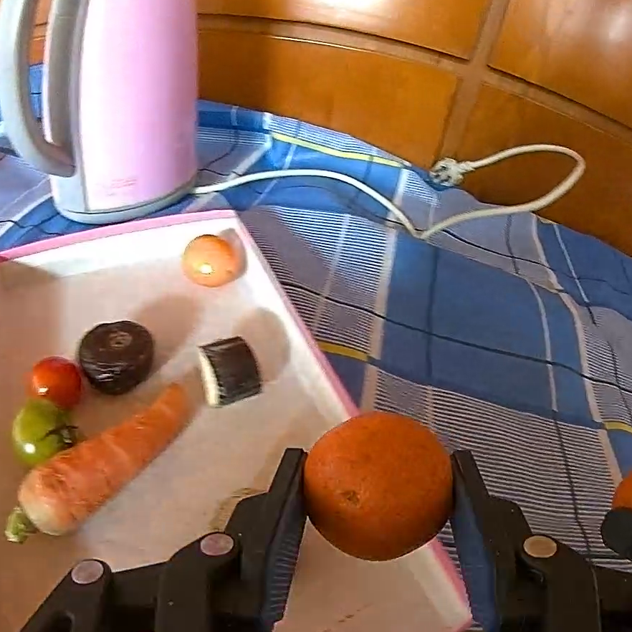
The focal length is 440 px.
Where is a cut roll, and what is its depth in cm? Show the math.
Pixel: (231, 370)
Endpoints: (223, 339), (237, 401)
Size in the image = √((237 - 223)² + (401 - 339)²) = 64 px
Actual size ≈ 3.1 cm
Distance = focal length × actual size / size in the image = 440 × 3.1 / 64 = 21.3 cm
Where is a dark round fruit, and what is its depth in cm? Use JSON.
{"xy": [117, 347], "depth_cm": 19.4}
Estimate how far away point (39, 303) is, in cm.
22.3
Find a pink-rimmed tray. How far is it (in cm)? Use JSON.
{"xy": [130, 268], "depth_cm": 26.6}
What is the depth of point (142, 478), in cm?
17.2
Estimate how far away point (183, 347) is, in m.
0.232
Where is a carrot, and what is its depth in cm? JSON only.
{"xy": [104, 461], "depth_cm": 14.9}
